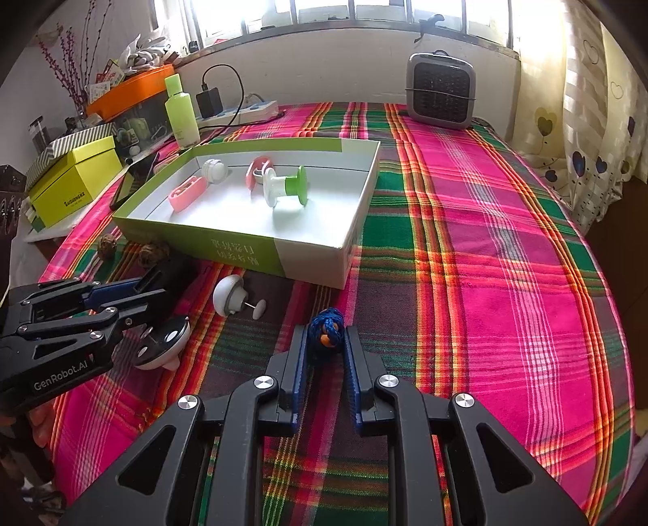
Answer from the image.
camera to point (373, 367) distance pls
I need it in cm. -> approximately 8.9 centimeters
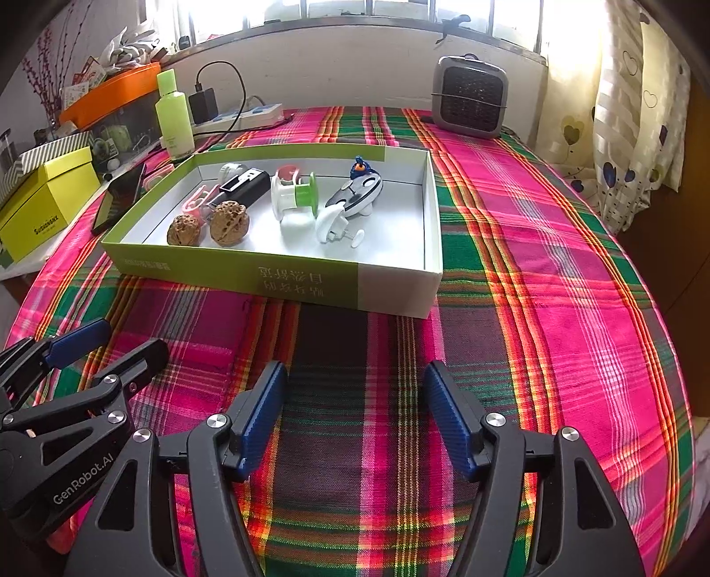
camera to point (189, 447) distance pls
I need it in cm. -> approximately 5.8 centimeters
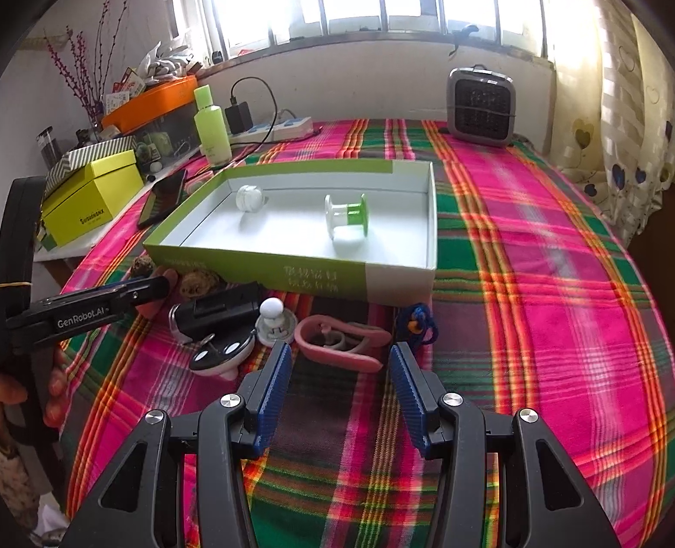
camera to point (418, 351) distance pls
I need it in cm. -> approximately 13.9 centimeters
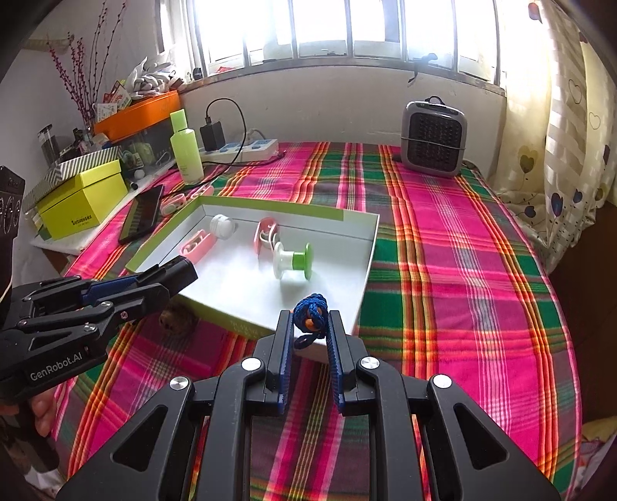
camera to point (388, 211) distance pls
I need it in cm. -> approximately 29.4 centimeters
